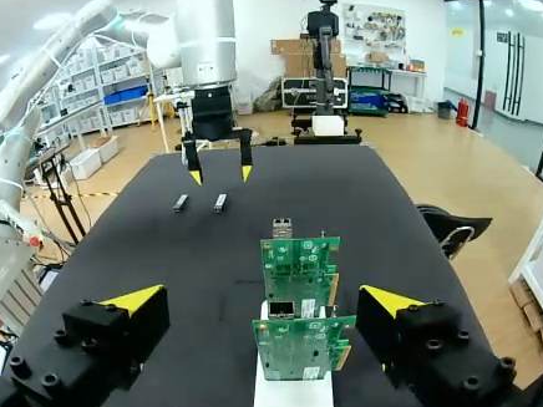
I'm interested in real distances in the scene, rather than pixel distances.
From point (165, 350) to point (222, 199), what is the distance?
0.321 metres

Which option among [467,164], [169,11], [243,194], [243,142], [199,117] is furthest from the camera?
[169,11]

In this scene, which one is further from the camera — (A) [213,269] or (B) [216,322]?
(A) [213,269]

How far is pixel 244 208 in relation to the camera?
0.508 metres

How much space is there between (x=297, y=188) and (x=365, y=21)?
4.212 metres

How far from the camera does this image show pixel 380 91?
140.20 inches

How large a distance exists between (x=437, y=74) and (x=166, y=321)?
17.132 feet

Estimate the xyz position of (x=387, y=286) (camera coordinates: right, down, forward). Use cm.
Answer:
(16.1, 11.6, 32.6)

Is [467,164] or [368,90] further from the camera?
[368,90]

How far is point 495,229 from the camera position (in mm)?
1389

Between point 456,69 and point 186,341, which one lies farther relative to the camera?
point 456,69

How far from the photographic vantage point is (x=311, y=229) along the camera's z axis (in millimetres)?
444

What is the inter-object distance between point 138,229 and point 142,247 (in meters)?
0.060

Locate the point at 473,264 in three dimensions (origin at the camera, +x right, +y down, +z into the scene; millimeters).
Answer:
(1200, 371, 1193)

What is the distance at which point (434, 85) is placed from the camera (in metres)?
3.737

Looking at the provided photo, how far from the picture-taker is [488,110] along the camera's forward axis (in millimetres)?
2939

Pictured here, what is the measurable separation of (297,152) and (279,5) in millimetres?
3810

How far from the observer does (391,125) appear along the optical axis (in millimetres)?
3241

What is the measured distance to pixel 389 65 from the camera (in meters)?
3.598

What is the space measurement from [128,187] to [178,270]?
1.202 ft

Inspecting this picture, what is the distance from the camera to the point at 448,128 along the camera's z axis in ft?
10.331

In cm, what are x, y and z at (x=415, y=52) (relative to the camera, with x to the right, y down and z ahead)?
(246.2, -257.0, 346.4)

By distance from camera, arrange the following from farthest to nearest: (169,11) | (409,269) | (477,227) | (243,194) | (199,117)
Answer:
(169,11) > (477,227) > (243,194) > (199,117) > (409,269)
